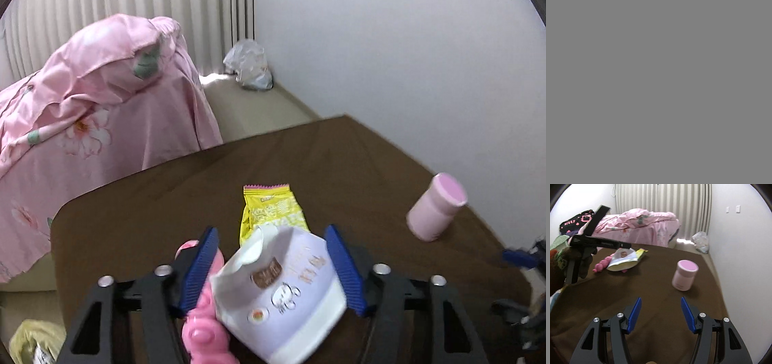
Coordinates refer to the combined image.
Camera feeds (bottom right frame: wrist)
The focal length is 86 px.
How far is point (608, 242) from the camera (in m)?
0.15
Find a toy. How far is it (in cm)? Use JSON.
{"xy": [603, 263], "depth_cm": 23.8}
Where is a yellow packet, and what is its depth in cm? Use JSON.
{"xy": [641, 252], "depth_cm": 29.7}
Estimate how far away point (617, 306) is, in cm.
16.2
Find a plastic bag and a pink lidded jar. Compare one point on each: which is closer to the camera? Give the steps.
Plastic bag: pixel (700, 242), depth ~ 147.0 cm
Pink lidded jar: pixel (684, 276), depth ~ 19.2 cm
Compare the depths: 19.2 < 147.0
Closer to the camera: pink lidded jar
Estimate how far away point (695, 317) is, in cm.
7.2
